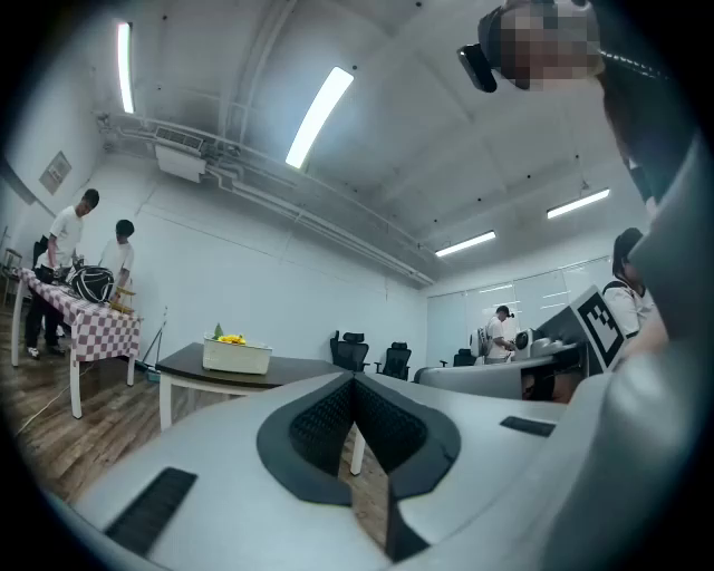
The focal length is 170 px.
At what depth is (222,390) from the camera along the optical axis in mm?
499

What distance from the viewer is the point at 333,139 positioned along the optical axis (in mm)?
2031

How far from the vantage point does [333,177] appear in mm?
2698

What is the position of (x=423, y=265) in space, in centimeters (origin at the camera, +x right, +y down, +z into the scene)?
(182.8, -54.1, 440.1)

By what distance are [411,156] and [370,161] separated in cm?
63.8

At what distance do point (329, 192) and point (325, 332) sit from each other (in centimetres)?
242.7

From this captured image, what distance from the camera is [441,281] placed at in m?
4.020

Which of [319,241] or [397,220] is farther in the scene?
[397,220]

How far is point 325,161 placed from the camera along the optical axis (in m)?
2.378

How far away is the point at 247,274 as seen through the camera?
2210mm

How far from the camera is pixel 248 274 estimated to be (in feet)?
7.279

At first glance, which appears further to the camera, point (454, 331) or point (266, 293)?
point (454, 331)

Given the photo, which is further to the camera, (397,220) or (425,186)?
(397,220)

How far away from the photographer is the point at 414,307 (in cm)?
419.8

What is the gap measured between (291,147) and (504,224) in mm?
4124

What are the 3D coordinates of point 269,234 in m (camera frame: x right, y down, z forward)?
(-1.415, -0.832, 2.503)

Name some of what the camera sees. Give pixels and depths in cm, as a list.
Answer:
- white basket (237, 355): 64.8 cm
- dark-topped table (293, 369): 99.3 cm

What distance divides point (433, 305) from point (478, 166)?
3.142 m
